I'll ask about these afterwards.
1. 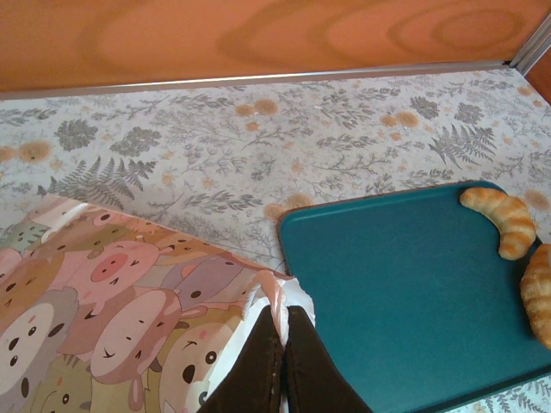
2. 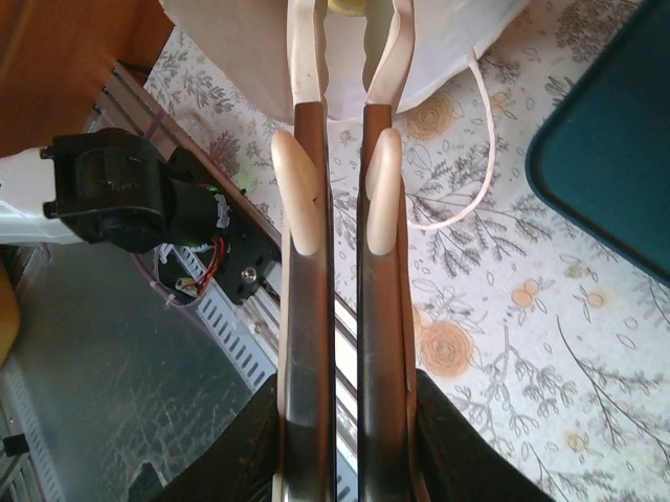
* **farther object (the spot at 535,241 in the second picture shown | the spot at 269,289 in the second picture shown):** the spot at 269,289 in the second picture shown
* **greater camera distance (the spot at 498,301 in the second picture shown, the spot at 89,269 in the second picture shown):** the spot at 89,269 in the second picture shown
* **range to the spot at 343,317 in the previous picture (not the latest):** 40.2 cm
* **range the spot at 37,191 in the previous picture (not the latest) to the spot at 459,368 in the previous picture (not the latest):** 57.2 cm
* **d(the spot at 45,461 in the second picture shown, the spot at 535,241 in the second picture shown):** 67.3 cm
